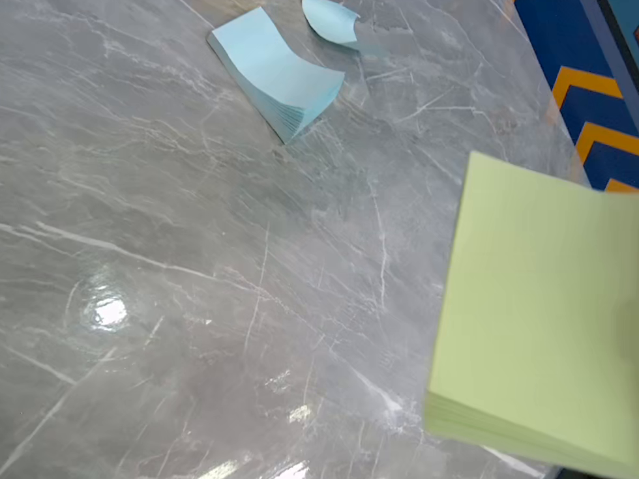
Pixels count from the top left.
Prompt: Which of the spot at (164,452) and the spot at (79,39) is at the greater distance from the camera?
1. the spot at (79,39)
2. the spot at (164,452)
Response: 1

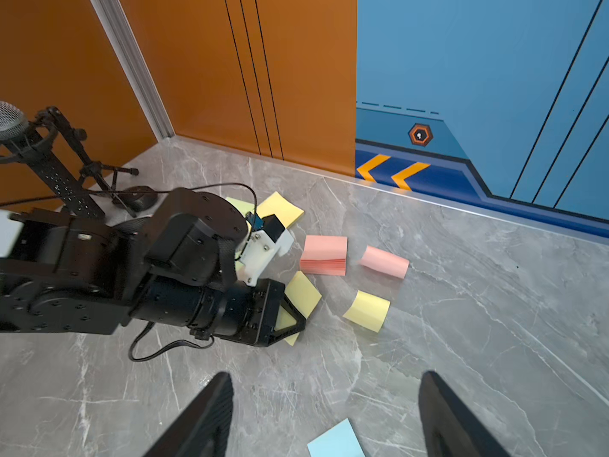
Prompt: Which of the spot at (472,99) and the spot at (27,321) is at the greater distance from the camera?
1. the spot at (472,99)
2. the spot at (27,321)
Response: 1

